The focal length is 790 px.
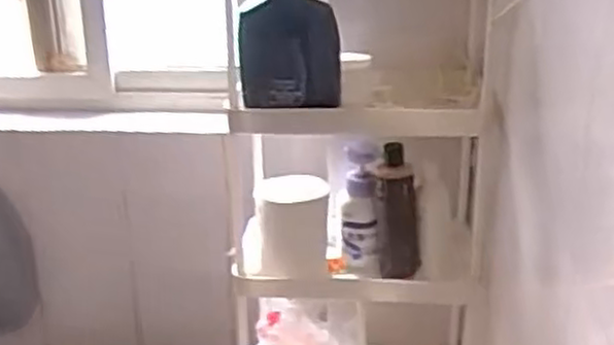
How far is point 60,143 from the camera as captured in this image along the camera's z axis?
1.507 metres

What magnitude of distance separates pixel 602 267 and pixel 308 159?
1.410 feet

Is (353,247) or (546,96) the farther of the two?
(353,247)

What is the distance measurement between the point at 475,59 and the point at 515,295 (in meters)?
0.330

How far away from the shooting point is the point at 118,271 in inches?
64.09

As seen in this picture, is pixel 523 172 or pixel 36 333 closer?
pixel 523 172

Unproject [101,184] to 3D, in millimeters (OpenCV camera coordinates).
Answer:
(-406, 24, 1545)

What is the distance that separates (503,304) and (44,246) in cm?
97.8

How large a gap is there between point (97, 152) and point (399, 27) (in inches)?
27.11

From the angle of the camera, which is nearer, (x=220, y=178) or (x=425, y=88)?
(x=425, y=88)

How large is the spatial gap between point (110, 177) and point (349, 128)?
0.739 m

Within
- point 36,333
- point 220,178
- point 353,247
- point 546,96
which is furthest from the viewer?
point 36,333

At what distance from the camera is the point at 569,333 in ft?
3.590

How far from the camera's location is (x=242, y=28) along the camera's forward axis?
3.149 ft

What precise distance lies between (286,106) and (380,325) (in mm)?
484

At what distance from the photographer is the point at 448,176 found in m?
1.046

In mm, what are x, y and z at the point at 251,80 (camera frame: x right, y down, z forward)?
(-71, -117, 1004)

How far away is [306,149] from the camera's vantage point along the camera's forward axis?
1107 mm

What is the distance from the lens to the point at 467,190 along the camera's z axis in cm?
114.4

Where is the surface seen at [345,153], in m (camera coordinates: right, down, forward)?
(0.053, -0.025, 1.077)

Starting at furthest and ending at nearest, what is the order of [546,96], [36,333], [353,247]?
[36,333], [353,247], [546,96]

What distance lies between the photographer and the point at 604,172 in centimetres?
104.6

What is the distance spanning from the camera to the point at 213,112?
1.525 m
